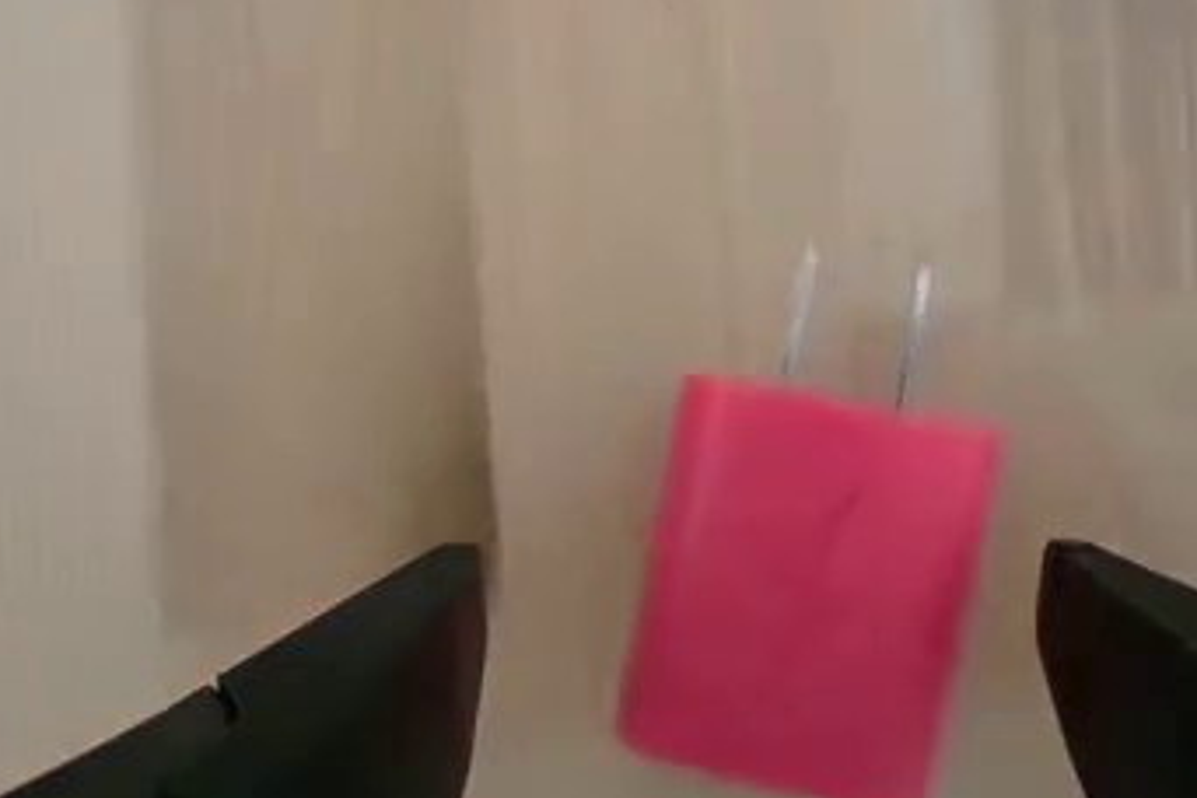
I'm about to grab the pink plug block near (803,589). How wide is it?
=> About 3.0 centimeters
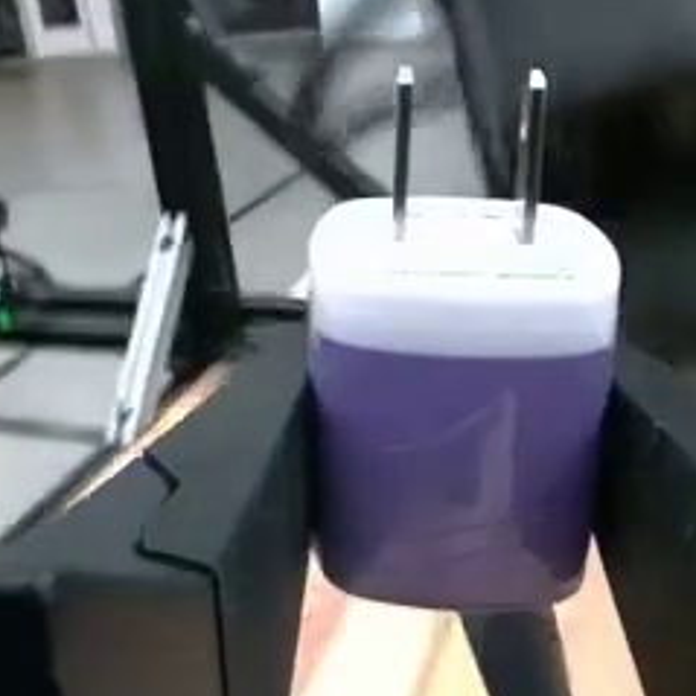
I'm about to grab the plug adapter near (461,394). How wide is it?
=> About 2.8 centimeters
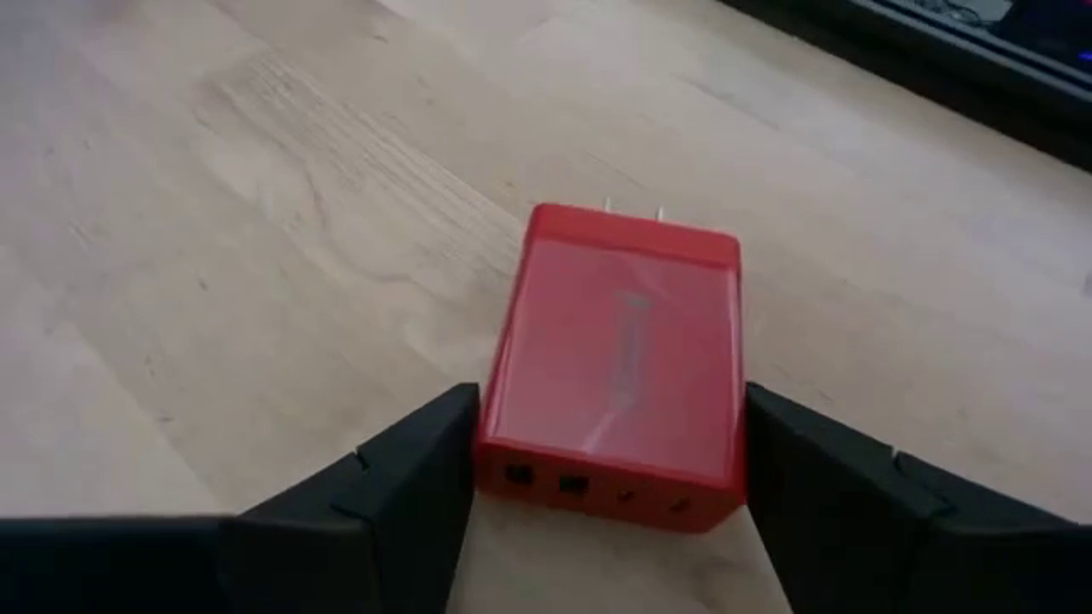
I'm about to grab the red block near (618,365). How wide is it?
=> About 4.4 centimeters
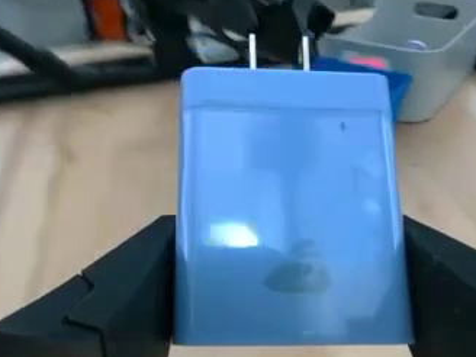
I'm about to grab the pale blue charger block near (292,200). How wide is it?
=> About 4.2 centimeters
